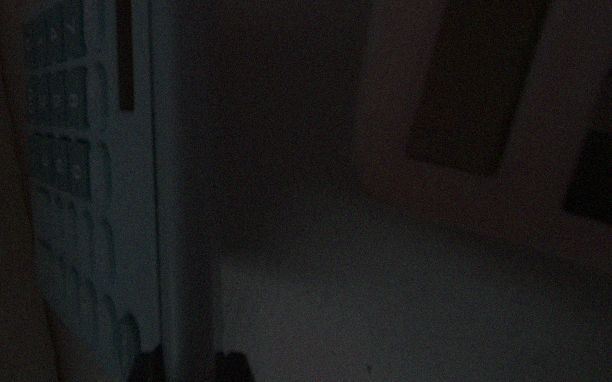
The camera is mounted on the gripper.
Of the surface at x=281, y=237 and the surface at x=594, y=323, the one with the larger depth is the surface at x=281, y=237.
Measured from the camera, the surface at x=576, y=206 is 10.0 cm away.
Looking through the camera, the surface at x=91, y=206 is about 11.9 cm away.
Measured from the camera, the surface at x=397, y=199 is 10.4 cm away.
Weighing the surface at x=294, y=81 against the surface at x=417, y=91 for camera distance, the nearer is the surface at x=417, y=91.
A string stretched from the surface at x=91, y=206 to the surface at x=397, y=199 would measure 8.2 cm.
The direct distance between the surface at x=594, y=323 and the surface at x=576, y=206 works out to 3.9 cm.
